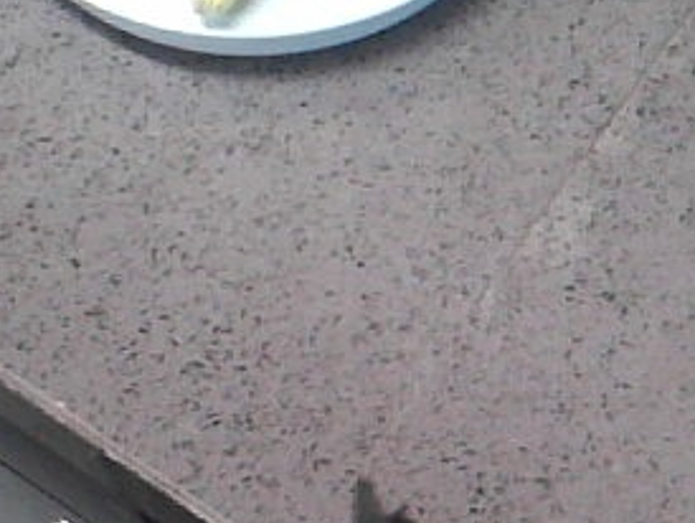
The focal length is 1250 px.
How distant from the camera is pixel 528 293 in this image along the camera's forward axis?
0.35 metres

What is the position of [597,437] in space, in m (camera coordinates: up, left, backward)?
(-0.046, -0.066, -0.329)

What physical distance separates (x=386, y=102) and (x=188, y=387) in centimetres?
11.1

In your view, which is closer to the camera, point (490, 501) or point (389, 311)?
point (490, 501)

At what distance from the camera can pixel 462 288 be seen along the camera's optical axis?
352mm

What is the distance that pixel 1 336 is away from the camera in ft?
1.12

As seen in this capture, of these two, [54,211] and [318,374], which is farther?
[54,211]

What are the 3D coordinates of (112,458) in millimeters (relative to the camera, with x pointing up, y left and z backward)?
(-51, 61, -324)

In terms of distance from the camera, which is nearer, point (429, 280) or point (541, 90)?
point (429, 280)

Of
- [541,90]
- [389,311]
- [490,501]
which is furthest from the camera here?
[541,90]

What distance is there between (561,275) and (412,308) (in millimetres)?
44

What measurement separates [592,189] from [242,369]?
0.12m

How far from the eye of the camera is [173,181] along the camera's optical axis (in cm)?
36.9

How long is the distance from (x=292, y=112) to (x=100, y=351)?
96 mm

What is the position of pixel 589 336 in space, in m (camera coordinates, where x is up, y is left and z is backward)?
(-0.021, -0.067, -0.344)

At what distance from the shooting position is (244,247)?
14.08 inches

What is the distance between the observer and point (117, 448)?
32.5 cm

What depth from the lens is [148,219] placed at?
14.25 inches

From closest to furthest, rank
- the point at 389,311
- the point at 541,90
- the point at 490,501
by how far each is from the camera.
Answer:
the point at 490,501 → the point at 389,311 → the point at 541,90

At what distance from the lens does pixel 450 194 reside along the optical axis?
1.206ft

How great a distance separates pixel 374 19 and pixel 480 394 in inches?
4.72

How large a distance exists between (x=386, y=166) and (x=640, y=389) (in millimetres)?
99

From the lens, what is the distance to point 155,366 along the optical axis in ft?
1.11
